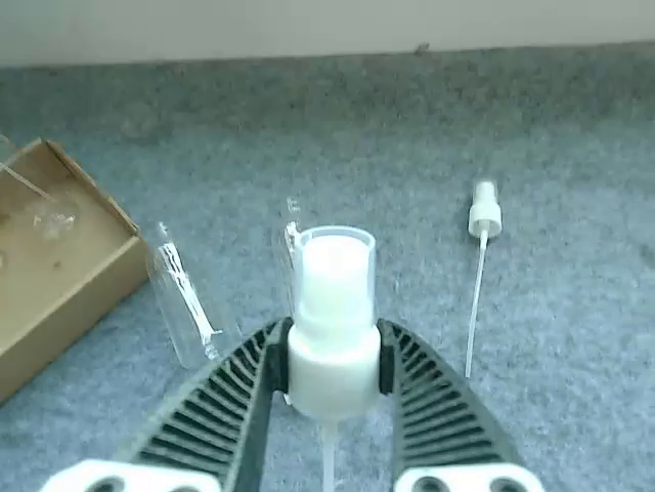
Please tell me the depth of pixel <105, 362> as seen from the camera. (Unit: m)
About 0.321 m from the camera.
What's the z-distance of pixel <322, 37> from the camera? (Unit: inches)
16.8 in, roughly.
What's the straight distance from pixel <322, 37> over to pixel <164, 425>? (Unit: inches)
Approximately 16.1 in.
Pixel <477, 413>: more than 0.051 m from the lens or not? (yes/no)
Yes.
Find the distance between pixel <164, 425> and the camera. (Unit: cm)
8.7 cm from the camera.
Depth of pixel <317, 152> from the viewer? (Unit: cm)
Close to 39.1 cm.
